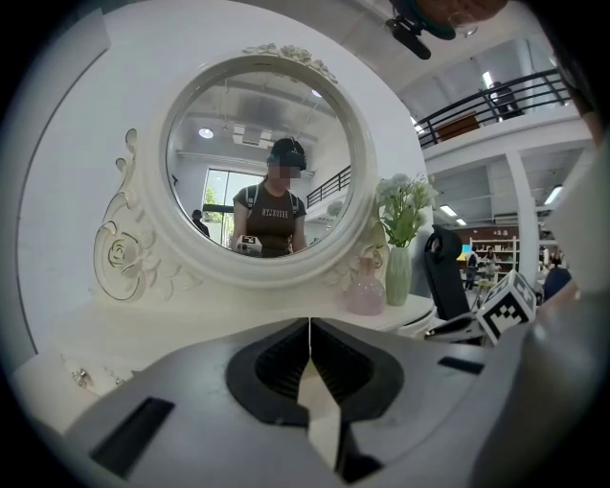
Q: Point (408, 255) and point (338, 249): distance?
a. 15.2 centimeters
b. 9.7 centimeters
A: a.
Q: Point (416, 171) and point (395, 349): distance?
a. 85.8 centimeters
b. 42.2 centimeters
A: a.
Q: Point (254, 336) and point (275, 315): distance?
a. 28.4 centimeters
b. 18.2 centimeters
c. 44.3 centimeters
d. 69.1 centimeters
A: b.
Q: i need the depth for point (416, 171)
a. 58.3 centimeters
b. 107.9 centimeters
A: a.
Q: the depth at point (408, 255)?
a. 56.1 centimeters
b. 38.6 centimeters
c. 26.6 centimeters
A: c.
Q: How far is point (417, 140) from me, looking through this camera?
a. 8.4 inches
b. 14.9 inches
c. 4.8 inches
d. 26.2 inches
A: d.
